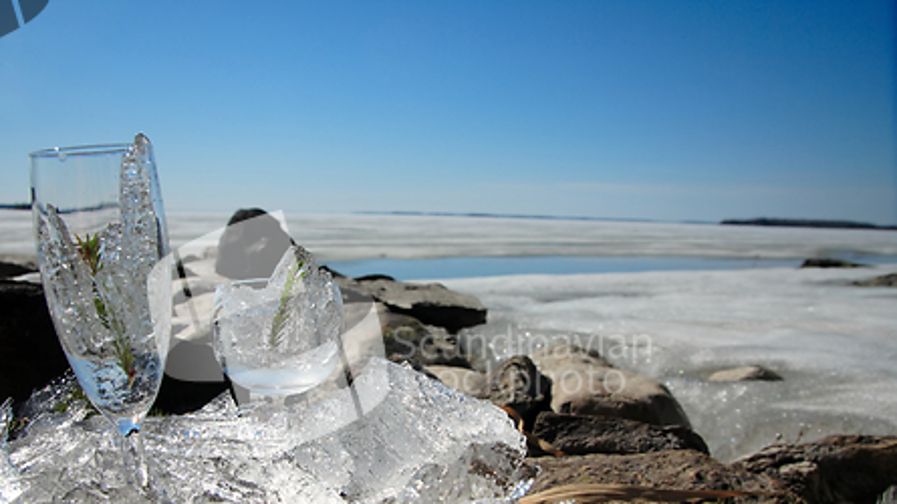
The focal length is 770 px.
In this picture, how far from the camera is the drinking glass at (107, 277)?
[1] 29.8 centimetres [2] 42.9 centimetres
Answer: 2
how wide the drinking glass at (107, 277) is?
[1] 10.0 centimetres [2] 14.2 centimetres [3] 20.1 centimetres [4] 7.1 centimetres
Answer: 4
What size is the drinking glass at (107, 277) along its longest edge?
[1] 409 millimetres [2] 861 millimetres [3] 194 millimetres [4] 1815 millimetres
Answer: 3
